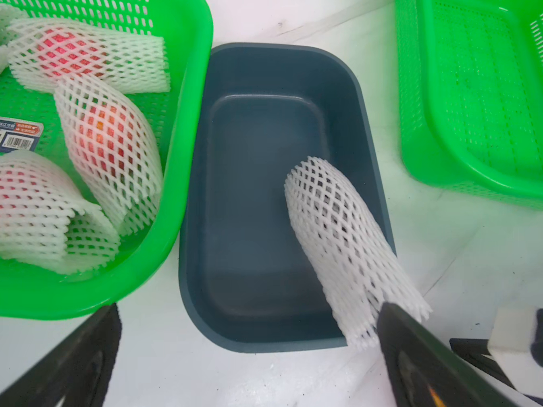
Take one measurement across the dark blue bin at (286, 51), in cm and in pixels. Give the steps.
Actual span ≈ 24.1 cm
Edge pixels: (280, 351), (301, 46)
Span in the image = √((301 − 280)² + (351 − 46)²) = 306 px
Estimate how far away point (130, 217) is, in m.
0.211
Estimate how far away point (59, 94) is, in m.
0.231
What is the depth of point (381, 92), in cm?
34.0
